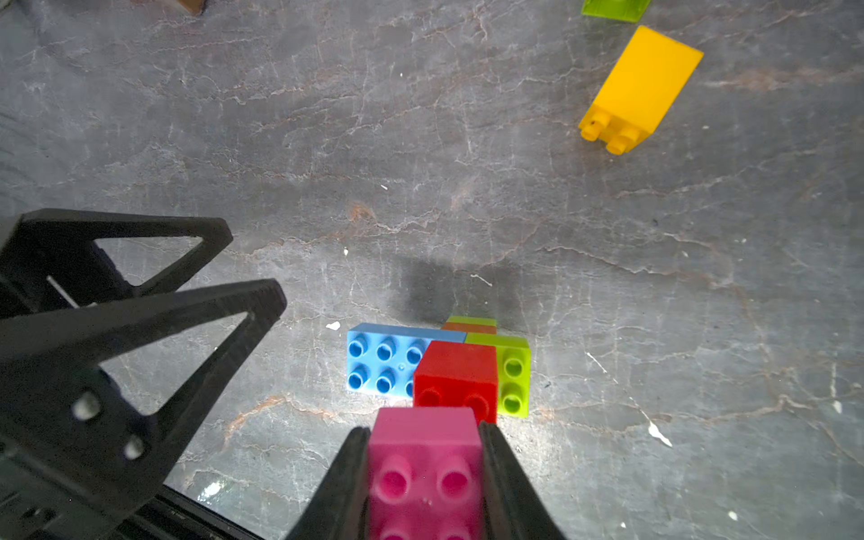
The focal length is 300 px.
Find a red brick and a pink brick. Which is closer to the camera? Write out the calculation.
Red brick: pixel (456, 369), depth ≈ 12.0 cm
Pink brick: pixel (423, 471), depth ≈ 8.0 cm
Compare the depths: 8.0 < 12.0
Closer to the camera: pink brick
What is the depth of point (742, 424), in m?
0.171
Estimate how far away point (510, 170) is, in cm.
19.4
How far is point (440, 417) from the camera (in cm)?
9.3
